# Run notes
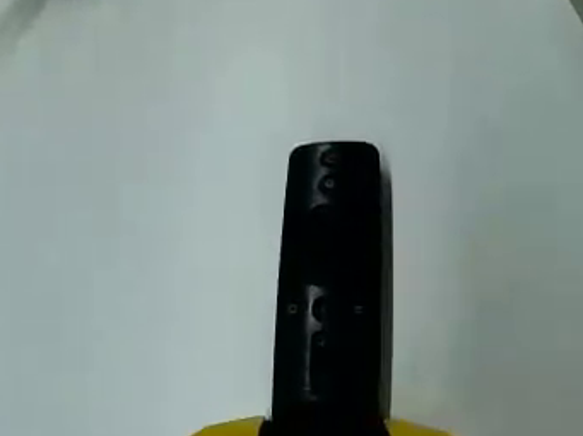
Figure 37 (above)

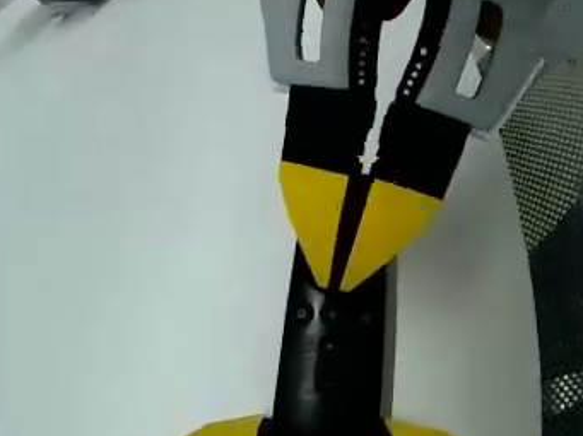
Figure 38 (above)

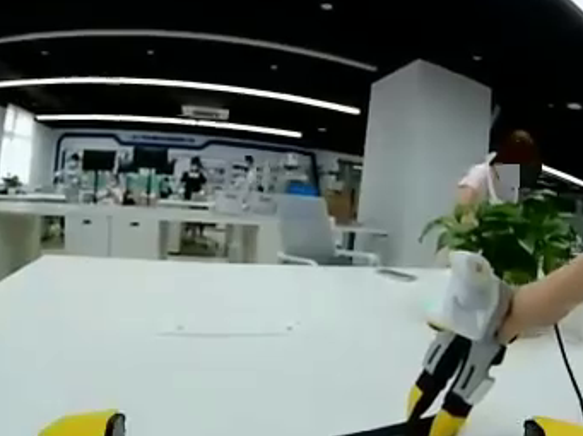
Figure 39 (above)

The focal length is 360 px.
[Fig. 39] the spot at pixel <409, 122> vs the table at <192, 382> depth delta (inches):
103.7
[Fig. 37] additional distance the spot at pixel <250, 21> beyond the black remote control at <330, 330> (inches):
3.6
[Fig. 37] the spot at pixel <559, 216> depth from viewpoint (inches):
5.1
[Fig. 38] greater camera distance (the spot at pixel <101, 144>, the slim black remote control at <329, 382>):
spot at pixel <101, 144>
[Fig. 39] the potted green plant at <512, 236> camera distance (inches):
26.8
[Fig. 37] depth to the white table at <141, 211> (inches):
6.7
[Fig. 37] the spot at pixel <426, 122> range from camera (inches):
6.2
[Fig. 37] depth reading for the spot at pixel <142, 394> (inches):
5.5
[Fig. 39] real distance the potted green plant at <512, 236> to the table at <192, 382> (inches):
27.0
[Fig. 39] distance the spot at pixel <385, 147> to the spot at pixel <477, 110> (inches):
39.5
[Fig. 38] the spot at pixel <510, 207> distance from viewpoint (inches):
6.3
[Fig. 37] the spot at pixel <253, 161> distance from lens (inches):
6.6
